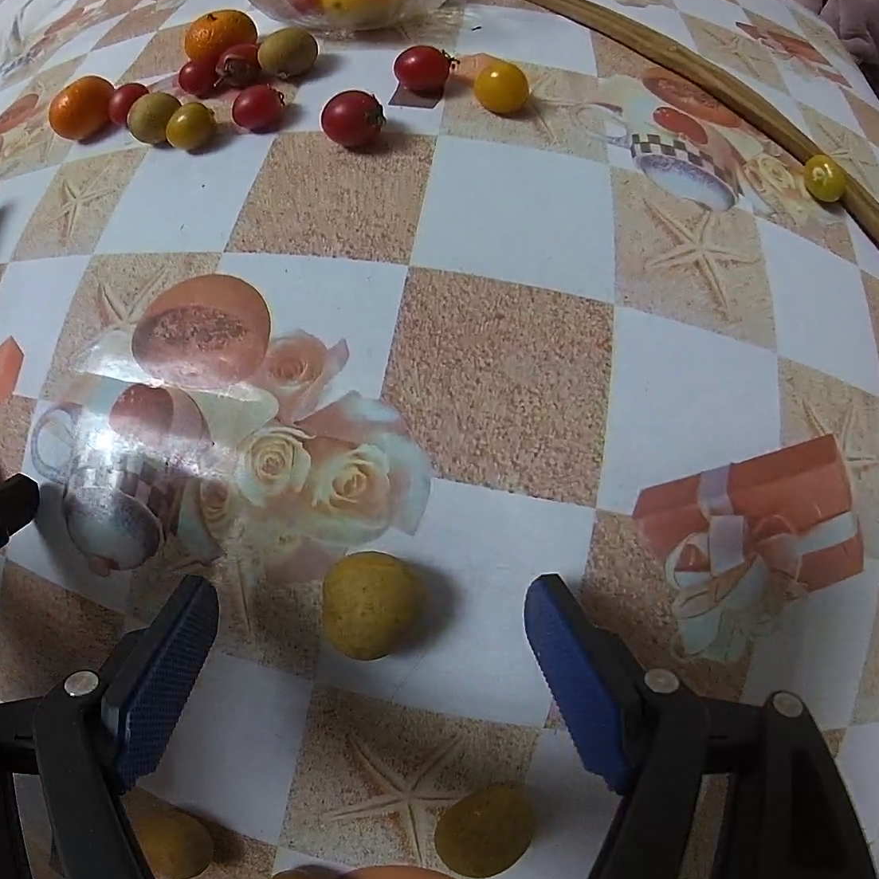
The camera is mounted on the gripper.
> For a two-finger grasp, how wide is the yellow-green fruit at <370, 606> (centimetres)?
Roughly 2.5 cm.
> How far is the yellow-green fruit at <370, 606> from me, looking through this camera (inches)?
Roughly 4.2 in.
